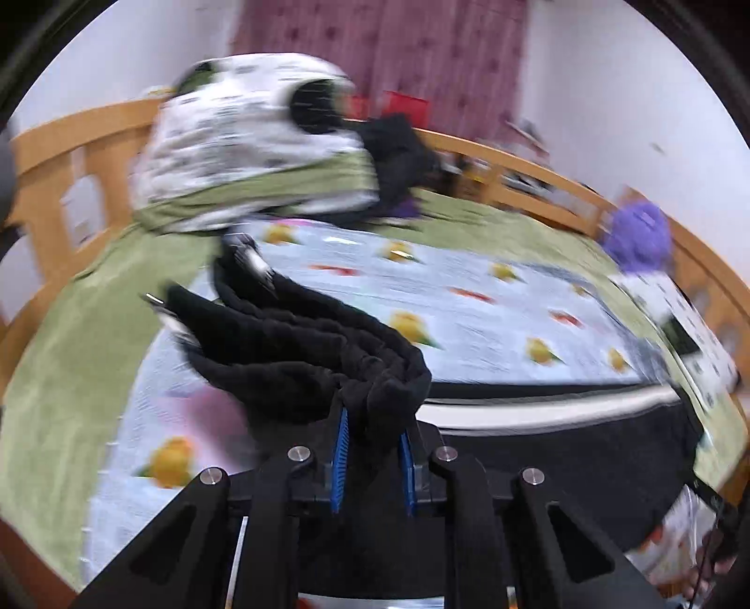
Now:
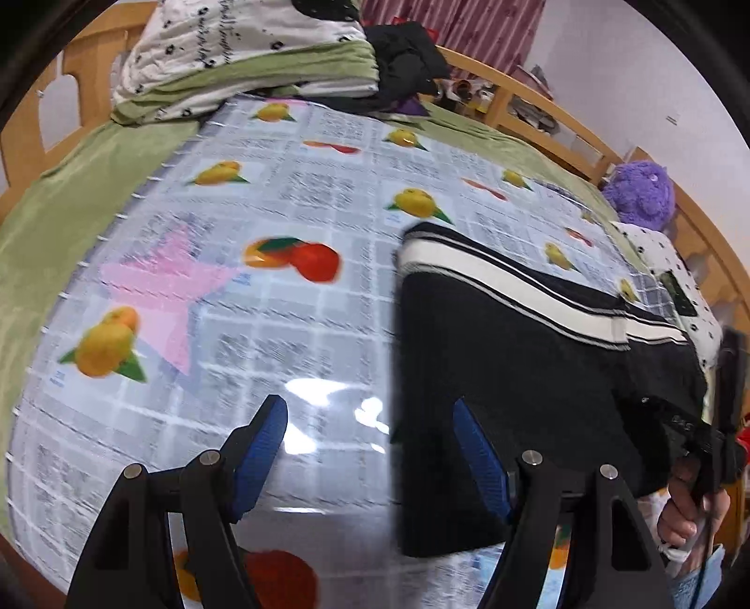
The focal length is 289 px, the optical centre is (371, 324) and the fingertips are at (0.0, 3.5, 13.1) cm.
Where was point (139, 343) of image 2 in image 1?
[199, 466]
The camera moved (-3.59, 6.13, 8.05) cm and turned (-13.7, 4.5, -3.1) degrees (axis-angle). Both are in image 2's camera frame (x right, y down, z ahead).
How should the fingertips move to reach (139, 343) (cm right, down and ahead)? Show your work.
In image 1: (199, 466)
Lens distortion: too large to triangulate
Estimated depth: about 14.9 cm
Right of the camera: about -15.7 cm
Down from the camera: about 1.3 cm
Offset = (right, down, depth) - fingertips = (-15.7, 1.3, 14.9) - (0.0, 3.5, 13.1) = (-15.7, -2.2, 1.8) cm
Between the fingers? no
